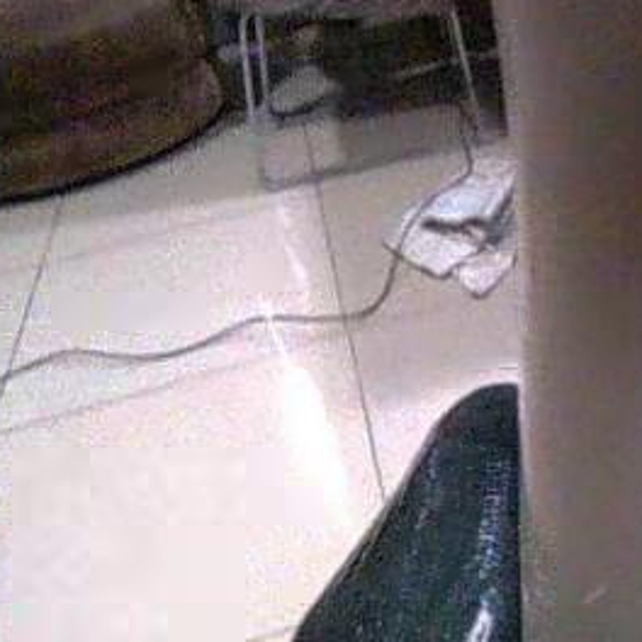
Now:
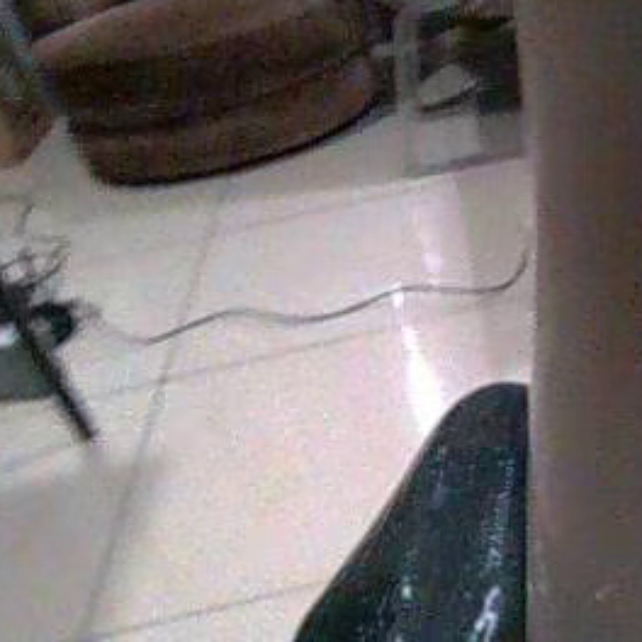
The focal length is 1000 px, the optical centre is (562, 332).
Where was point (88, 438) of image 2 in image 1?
out of view
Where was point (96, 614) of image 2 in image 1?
out of view
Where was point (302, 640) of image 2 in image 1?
on the gripper
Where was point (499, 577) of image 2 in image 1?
on the gripper
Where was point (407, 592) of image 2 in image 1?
on the gripper
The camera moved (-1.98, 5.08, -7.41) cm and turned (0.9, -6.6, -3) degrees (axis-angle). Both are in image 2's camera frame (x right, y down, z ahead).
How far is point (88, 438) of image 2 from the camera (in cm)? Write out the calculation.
Match in image 1: out of view, so can't triangulate
Depth ~ 133.9 cm
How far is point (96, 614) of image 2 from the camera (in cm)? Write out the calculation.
Match in image 1: out of view, so can't triangulate
Depth ~ 107.6 cm
